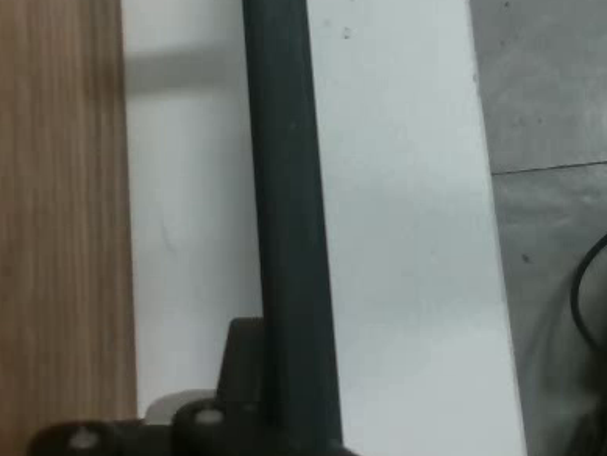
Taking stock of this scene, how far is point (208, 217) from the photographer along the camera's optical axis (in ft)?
0.916

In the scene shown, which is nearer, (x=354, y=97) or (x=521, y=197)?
(x=354, y=97)

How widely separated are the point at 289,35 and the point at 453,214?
11.2cm

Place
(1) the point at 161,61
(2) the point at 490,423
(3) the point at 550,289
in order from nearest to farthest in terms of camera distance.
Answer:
(2) the point at 490,423, (1) the point at 161,61, (3) the point at 550,289

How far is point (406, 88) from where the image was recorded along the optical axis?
27.9 cm

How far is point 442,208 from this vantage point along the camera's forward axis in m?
0.273

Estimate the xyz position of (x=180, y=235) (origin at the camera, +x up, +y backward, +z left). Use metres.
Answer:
(-0.002, -0.279, 0.036)

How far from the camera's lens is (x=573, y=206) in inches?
33.74

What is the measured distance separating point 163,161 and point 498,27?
67.1 cm

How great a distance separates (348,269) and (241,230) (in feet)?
0.111

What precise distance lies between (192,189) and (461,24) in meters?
0.095

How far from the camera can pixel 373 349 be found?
26.9 cm

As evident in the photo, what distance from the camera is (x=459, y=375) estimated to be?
265mm

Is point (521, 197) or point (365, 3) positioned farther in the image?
point (521, 197)

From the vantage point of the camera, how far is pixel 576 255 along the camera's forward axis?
850 mm

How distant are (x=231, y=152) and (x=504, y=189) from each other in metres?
0.619

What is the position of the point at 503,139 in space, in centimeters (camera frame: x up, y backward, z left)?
(8.2, -87.3, -18.6)

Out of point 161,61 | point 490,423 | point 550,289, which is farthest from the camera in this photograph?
point 550,289

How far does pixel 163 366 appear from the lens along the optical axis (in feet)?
0.897

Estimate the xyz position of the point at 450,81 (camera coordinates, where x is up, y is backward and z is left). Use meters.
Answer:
(0.043, -0.278, -0.044)

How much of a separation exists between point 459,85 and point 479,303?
65 millimetres

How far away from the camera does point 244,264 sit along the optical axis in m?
0.276

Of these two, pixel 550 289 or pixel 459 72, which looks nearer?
pixel 459 72
